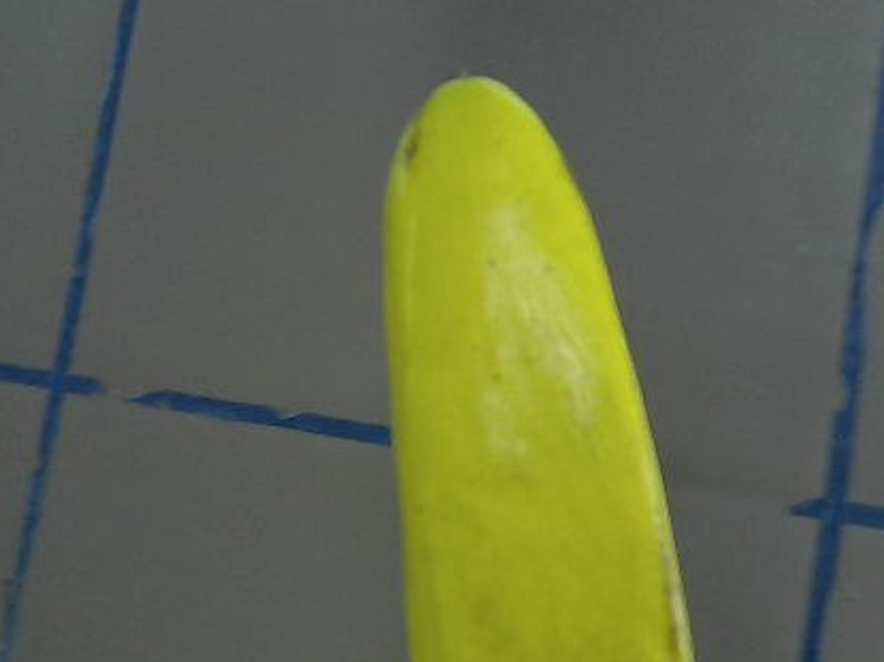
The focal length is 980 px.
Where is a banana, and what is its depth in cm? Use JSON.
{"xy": [546, 609], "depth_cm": 12.2}
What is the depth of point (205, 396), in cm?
50.7
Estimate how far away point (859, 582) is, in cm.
43.6
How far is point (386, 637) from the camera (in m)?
0.48
